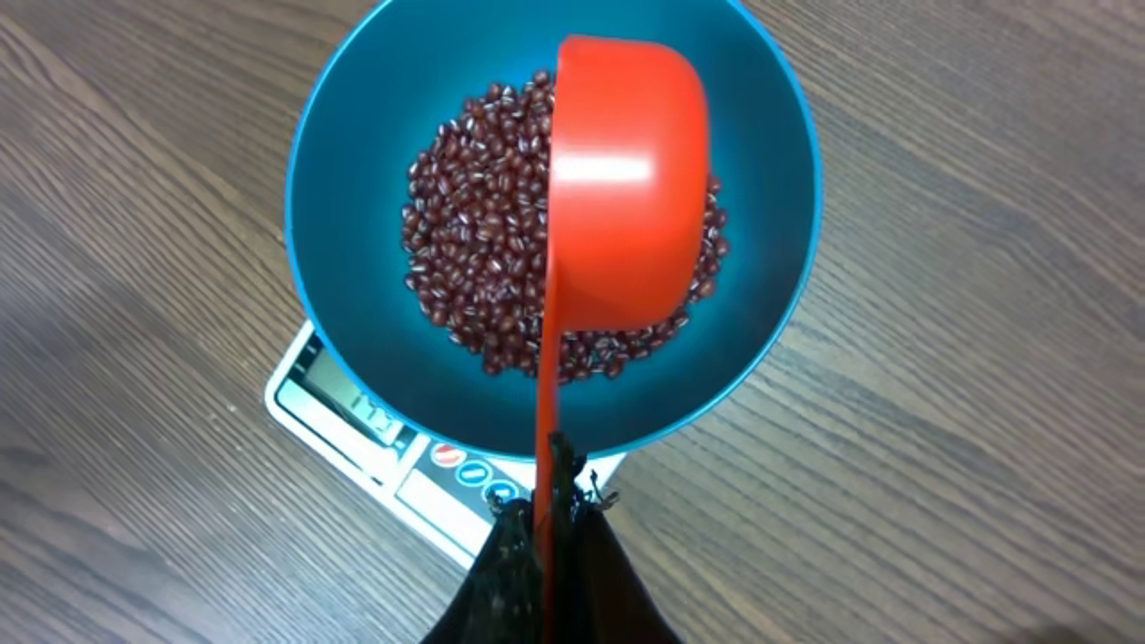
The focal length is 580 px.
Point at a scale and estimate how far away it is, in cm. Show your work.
Position in the image: (426, 480)
Edge pixels: (285, 356), (489, 510)
Size in pixels = sqrt((489 - 285)**2 + (510 - 356)**2) = 256 px
Real size ~ 11.8 cm
Distance = focal length * real size / size in pixels = 580 * 11.8 / 256 = 26.7 cm
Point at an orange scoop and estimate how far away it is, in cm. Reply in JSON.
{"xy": [630, 115], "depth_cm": 10.3}
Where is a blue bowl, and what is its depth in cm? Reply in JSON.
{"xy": [426, 50], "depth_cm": 20.9}
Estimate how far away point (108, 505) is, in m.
0.286
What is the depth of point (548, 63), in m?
0.232
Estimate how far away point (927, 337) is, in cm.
26.4
